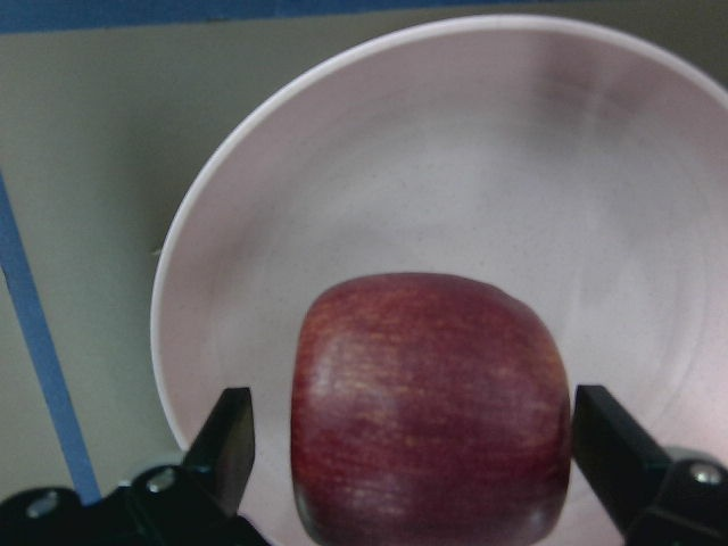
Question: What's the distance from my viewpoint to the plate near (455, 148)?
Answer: approx. 15.7 centimeters

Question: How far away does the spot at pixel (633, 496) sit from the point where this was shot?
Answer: approx. 11.0 centimeters

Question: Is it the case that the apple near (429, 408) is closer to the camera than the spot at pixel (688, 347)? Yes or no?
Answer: yes

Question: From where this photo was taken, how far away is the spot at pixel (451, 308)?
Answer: approx. 12.5 centimeters

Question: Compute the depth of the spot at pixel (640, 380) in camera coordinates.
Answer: approx. 18.9 centimeters

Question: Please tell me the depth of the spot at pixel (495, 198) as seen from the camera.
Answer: approx. 16.5 centimeters

